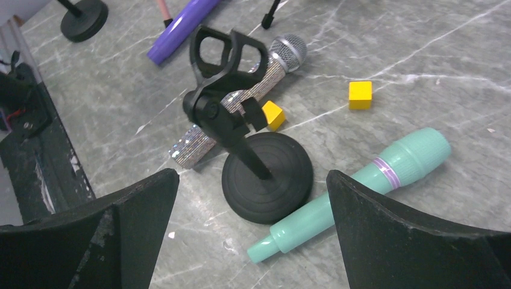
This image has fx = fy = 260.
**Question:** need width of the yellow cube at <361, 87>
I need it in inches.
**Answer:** About 1.0 inches

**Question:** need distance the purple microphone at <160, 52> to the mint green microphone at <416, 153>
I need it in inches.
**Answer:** About 15.6 inches

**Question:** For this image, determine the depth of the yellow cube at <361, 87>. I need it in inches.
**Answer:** About 12.3 inches

